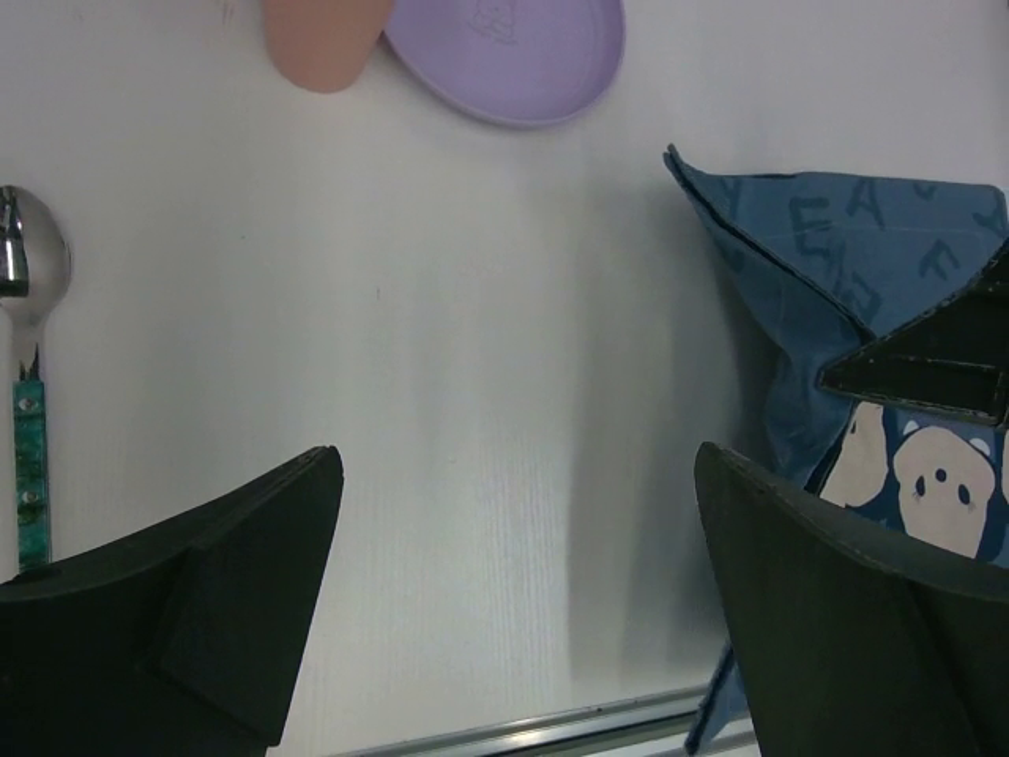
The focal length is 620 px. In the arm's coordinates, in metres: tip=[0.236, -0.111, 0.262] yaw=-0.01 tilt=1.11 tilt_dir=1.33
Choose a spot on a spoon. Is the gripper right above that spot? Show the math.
Spoon: pixel (33, 248)
Where the gripper would land: (356, 481)
Gap right in the picture ≈ -0.174 m
Gap up in the picture ≈ 0.118 m
Picture right, in the arm's axes = (cos(yaw), sin(yaw)) = (cos(-0.01), sin(-0.01)) = (1.000, -0.010)
Picture up, in the arm's axes = (-sin(yaw), cos(yaw)) = (0.010, 1.000)
Move = gap right × picture right + gap up × picture up = -0.174 × (1.000, -0.010) + 0.118 × (0.010, 1.000) = (-0.173, 0.120) m
Goal = tip + move = (0.236, -0.111) + (-0.173, 0.120) = (0.063, 0.009) m
Distance to move = √((-0.173)² + 0.120²) = 0.211 m
Lined up (within 0.02 m)? 0.211 ≥ 0.02, so no
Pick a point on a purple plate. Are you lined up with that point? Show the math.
Purple plate: pixel (527, 63)
Where the gripper would land: (356, 481)
Gap right in the picture ≈ 0.109 m
Gap up in the picture ≈ 0.308 m
Picture right, in the arm's axes = (cos(yaw), sin(yaw)) = (cos(-0.01), sin(-0.01)) = (1.000, -0.010)
Picture up, in the arm's axes = (-sin(yaw), cos(yaw)) = (0.010, 1.000)
Move = gap right × picture right + gap up × picture up = 0.109 × (1.000, -0.010) + 0.308 × (0.010, 1.000) = (0.112, 0.307) m
Goal = tip + move = (0.236, -0.111) + (0.112, 0.307) = (0.348, 0.196) m
Distance to move = √(0.112² + 0.307²) = 0.327 m
Lined up (within 0.02 m)? 0.327 ≥ 0.02, so no
